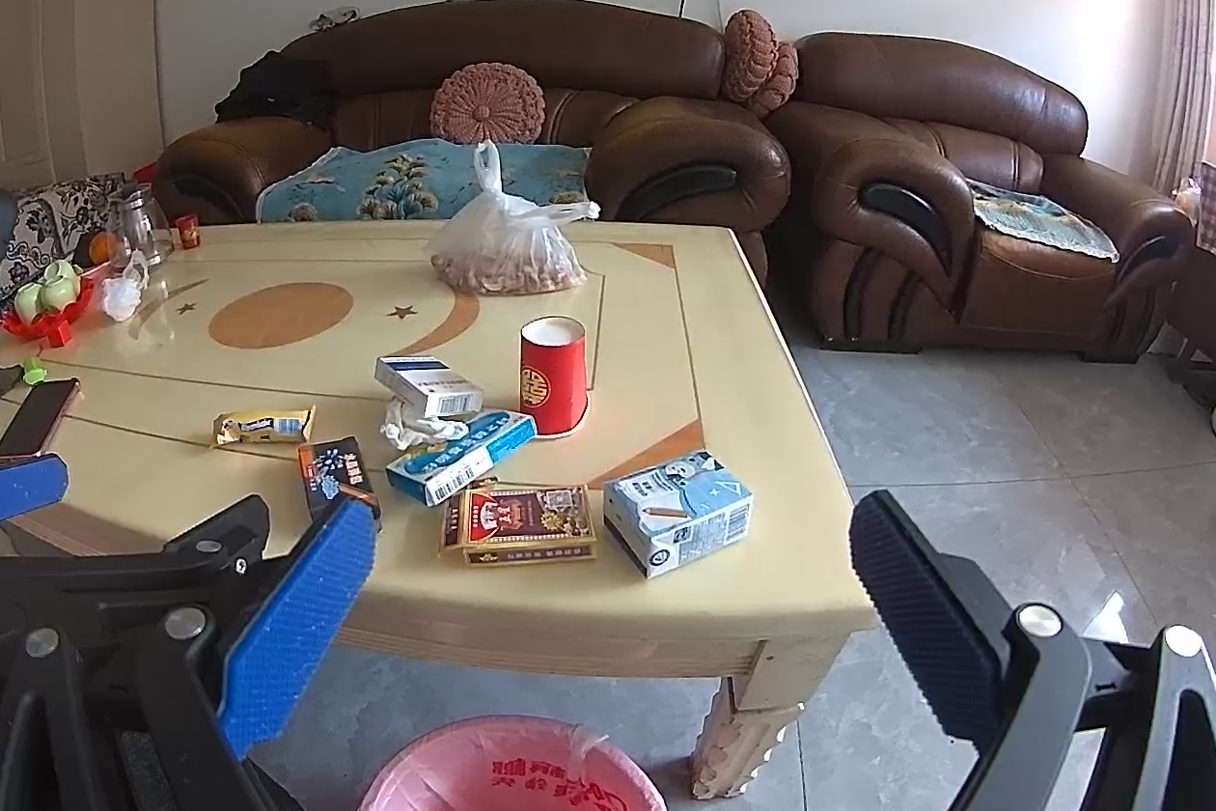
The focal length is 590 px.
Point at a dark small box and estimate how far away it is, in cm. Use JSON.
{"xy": [329, 465], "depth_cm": 41.1}
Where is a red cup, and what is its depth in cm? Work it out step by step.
Location: (555, 396)
Edge pixels: (553, 317), (553, 435)
Size in pixels = 435 − 317 = 118 px
Real size ≈ 10.1 cm
Depth = focal length × real size ÷ size in pixels = 590 × 10.1 ÷ 118 = 50.5 cm
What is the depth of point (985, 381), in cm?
145.1
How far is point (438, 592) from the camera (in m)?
0.353
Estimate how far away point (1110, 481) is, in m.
1.041
